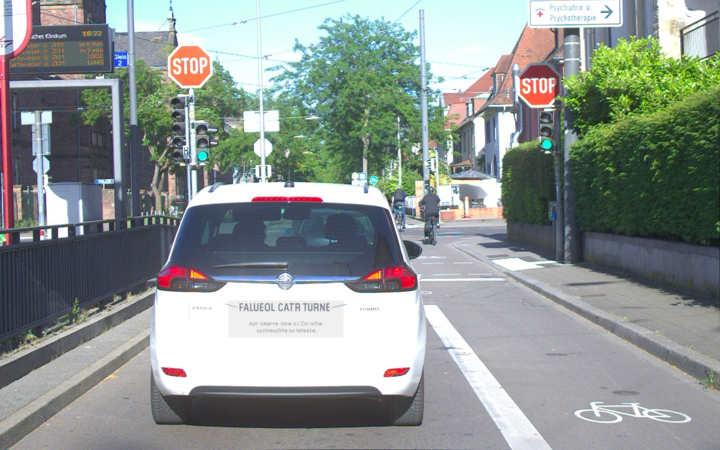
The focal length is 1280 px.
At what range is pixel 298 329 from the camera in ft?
25.9

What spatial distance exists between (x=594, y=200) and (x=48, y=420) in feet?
55.1

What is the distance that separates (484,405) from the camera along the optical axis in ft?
31.6

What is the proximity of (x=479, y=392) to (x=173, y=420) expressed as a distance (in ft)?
9.71

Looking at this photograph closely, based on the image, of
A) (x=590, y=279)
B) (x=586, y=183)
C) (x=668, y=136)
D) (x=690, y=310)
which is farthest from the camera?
(x=586, y=183)

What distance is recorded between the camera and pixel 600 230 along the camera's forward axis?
79.4 ft

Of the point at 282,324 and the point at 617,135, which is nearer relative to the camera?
the point at 282,324

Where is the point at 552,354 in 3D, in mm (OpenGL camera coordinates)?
(1921, -1306, -12651)

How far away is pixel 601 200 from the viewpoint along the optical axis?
2331 centimetres

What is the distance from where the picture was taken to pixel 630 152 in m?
20.6

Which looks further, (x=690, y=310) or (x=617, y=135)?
(x=617, y=135)

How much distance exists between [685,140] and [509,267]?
9.23m

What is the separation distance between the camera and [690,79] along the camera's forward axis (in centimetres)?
2263

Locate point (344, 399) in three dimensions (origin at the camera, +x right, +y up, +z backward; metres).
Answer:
(-0.08, -1.06, -7.67)

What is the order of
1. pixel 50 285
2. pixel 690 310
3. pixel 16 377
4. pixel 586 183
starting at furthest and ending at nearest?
pixel 586 183 > pixel 690 310 > pixel 50 285 > pixel 16 377

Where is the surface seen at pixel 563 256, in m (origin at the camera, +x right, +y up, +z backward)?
(4.50, -0.78, -28.03)

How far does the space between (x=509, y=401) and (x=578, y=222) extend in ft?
61.7

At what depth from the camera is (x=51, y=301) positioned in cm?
1138

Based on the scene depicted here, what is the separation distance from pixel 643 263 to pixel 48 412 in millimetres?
13893

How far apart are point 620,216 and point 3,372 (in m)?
14.4

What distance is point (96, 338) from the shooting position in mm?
12400

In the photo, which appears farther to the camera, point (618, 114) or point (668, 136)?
point (618, 114)

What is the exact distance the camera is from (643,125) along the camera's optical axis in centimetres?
1934
